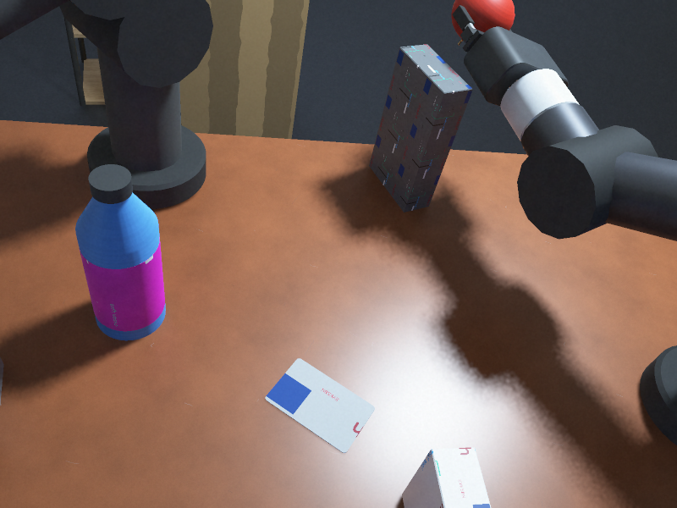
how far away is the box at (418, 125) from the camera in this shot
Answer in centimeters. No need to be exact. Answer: 65 cm
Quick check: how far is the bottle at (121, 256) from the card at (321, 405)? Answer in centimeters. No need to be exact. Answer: 21 cm
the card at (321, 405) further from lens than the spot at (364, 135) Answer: no
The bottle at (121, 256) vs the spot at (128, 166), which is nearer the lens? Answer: the bottle at (121, 256)
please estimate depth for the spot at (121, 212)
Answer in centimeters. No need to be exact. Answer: 45 cm
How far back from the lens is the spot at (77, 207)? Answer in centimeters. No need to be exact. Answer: 64 cm
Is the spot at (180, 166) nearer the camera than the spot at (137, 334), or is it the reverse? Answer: the spot at (137, 334)
